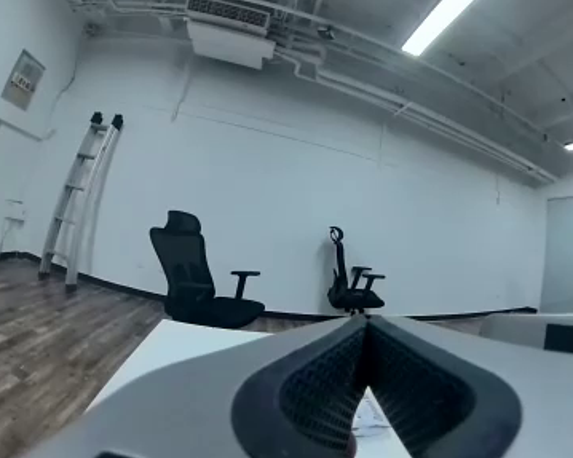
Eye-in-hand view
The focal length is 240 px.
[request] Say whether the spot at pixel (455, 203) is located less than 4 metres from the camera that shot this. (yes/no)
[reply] Yes.
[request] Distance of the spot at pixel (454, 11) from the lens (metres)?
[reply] 1.05 metres.
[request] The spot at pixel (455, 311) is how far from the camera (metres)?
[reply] 2.92 metres.
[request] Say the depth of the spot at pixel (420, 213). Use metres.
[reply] 2.89 metres.
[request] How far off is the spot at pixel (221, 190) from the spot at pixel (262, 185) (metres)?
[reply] 0.46 metres.
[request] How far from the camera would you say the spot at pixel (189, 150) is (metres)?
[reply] 2.74 metres.
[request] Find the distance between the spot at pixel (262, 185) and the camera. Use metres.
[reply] 2.79 metres.
